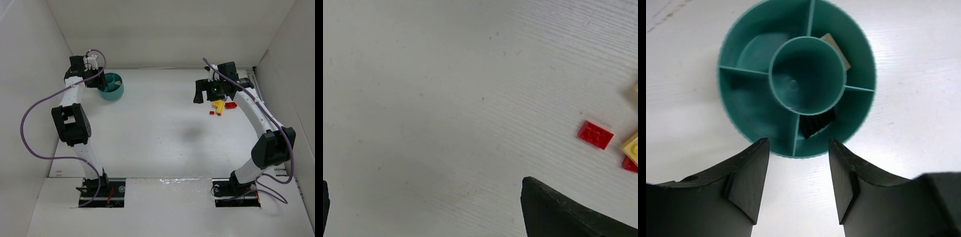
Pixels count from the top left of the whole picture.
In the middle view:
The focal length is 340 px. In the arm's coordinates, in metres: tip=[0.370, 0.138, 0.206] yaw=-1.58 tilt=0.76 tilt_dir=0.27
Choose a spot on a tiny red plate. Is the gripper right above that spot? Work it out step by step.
Tiny red plate: at (596, 133)
Going straight down, the gripper lands at: (478, 136)
Gap right in the picture ≈ 0.102 m
Gap up in the picture ≈ 0.006 m
Picture right, in the arm's axes = (cos(yaw), sin(yaw)) = (cos(-1.58), sin(-1.58)) = (-0.009, -1.000)
Picture up, in the arm's axes = (-sin(yaw), cos(yaw)) = (1.000, -0.009)
Move = gap right · picture right + gap up · picture up = 0.102 · (-0.009, -1.000) + 0.006 · (1.000, -0.009) = (0.005, -0.102) m
Target = tip + move = (0.370, 0.138) + (0.005, -0.102) = (0.375, 0.036) m
Distance to move = √(0.005² + (-0.102)²) = 0.102 m
Lined up (within 0.02 m)? 0.102 ≥ 0.02, so no
